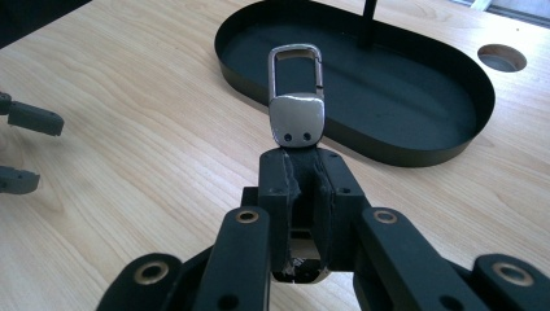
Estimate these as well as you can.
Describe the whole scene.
A black gripper holds a shiny metal clip above a light wooden table. Behind it sits a dark, oval tray with a low rim and an upright post, near a round hole in the tabletop. Parts of another dark object, possibly a second gripper, show at the left edge.
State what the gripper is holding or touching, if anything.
The gripper is holding a shiny silver metal item with a clip loop at its top.
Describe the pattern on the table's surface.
Light wood grain
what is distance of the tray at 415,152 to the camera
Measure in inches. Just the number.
9.1
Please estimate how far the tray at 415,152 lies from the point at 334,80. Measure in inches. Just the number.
4.9
